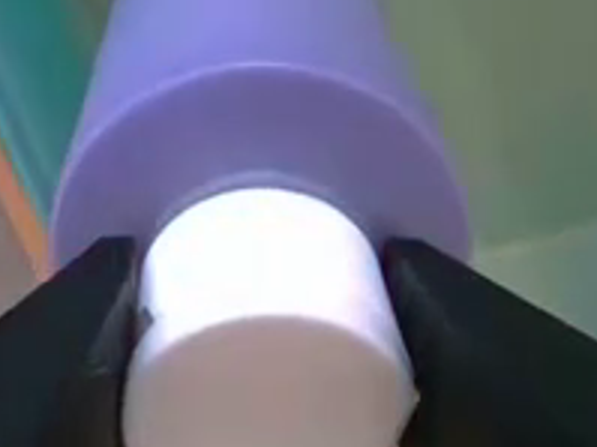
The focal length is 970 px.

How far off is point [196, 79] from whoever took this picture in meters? 0.102 meters.
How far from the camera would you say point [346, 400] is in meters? 0.091 meters.
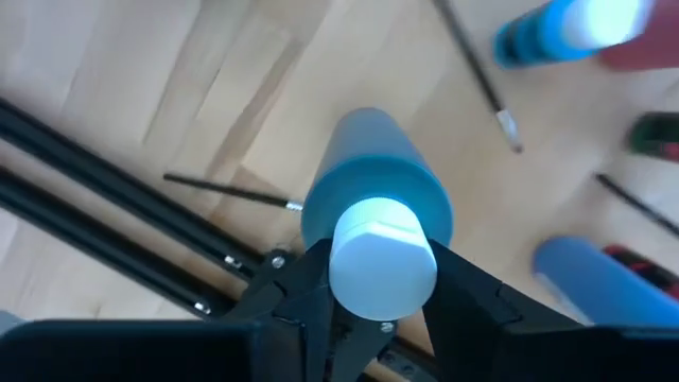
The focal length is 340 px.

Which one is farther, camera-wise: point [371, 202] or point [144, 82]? Point [144, 82].
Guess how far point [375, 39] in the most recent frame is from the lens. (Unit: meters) 0.247 meters.
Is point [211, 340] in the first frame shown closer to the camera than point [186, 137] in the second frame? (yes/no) Yes.
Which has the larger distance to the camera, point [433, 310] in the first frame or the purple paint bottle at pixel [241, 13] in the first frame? The purple paint bottle at pixel [241, 13] in the first frame.
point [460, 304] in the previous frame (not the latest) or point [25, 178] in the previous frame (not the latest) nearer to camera Point [460, 304] in the previous frame (not the latest).
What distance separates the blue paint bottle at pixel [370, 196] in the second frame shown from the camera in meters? 0.105 meters.
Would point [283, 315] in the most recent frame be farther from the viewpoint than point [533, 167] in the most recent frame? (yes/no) No.
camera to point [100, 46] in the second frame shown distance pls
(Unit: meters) 0.255 meters.
